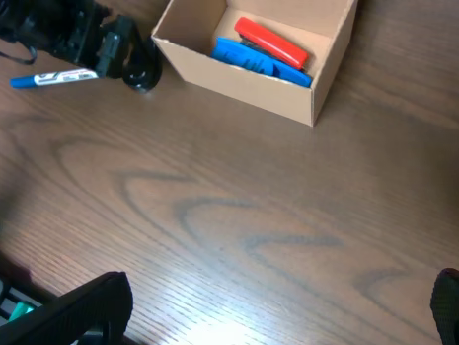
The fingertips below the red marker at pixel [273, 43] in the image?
Yes
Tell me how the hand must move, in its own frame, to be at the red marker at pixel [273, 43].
0.8 cm left / 5.6 cm up / 35.9 cm forward
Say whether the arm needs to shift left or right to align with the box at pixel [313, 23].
Right
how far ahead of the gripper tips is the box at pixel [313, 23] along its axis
Roughly 40.0 cm
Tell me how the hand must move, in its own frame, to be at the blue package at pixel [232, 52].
6.2 cm left / 4.5 cm up / 36.8 cm forward
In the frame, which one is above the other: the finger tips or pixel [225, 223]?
Pixel [225, 223]
